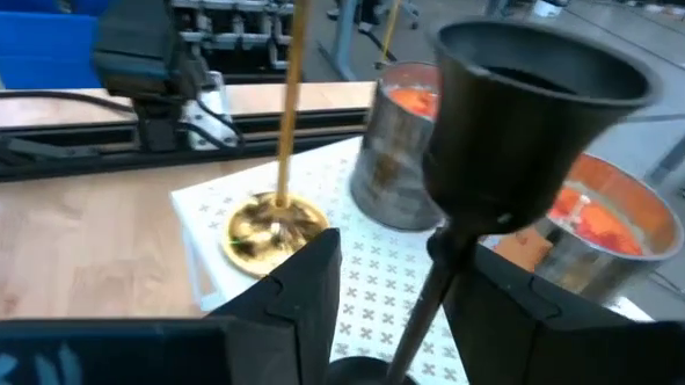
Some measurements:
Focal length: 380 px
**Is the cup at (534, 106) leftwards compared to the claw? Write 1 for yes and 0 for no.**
0

